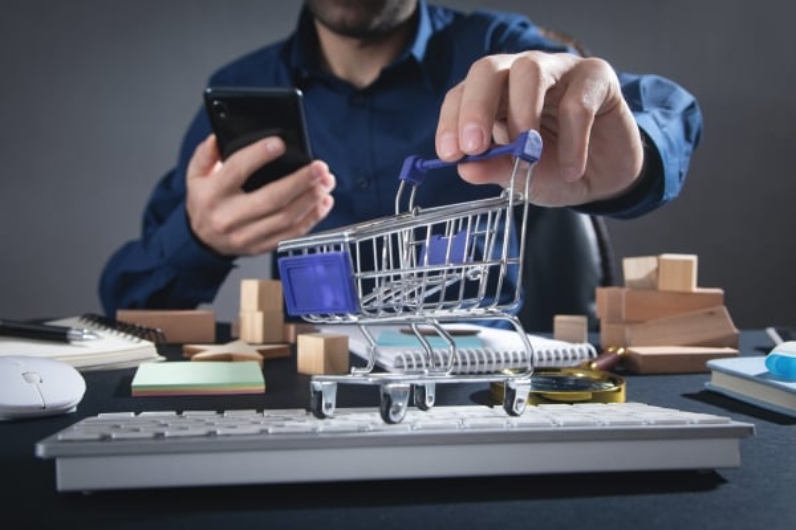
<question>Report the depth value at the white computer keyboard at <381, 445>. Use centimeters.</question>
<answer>47.2 cm</answer>
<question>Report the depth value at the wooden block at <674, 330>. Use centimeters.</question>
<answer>76.1 cm</answer>
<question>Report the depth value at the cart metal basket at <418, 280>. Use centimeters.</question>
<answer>54.2 cm</answer>
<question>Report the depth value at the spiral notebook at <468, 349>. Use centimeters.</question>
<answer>67.5 cm</answer>
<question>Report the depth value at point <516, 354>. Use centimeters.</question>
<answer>68.1 cm</answer>
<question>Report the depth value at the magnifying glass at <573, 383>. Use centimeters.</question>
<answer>60.5 cm</answer>
